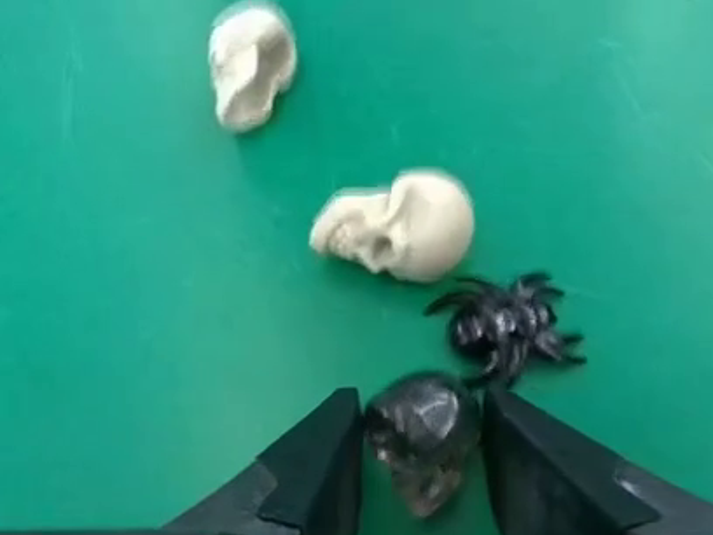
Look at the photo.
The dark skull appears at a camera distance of 9.6 cm.
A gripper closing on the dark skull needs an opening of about 2.0 cm.
